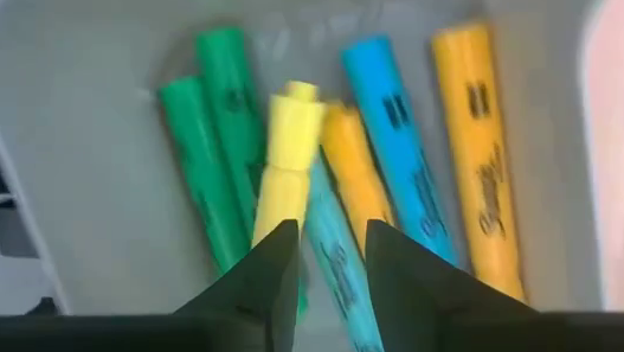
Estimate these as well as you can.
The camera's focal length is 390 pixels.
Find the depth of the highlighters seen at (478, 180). 14.3 cm
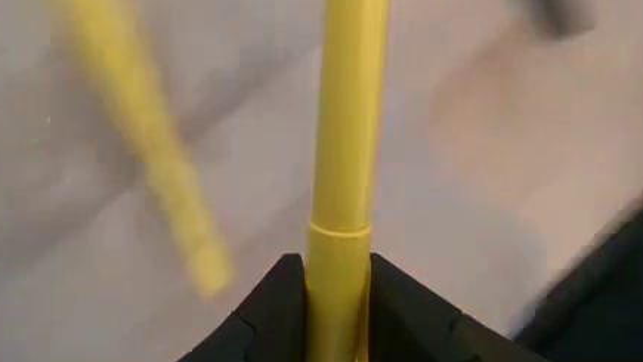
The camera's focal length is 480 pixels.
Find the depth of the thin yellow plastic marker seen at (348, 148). 8.5 cm
